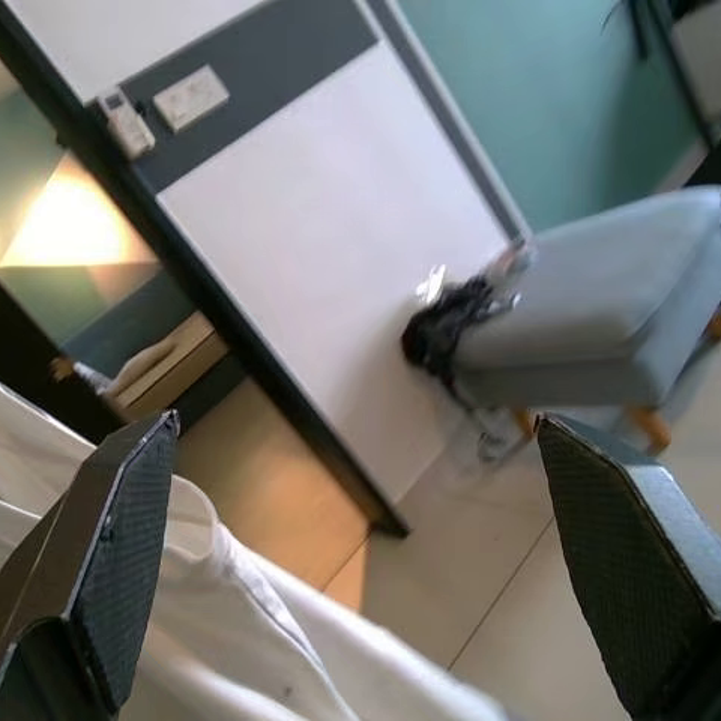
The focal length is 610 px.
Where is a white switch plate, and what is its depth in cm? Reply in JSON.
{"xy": [188, 98], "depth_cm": 120.5}
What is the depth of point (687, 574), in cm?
7.0
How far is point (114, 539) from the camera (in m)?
0.08
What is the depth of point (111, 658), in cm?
7.6
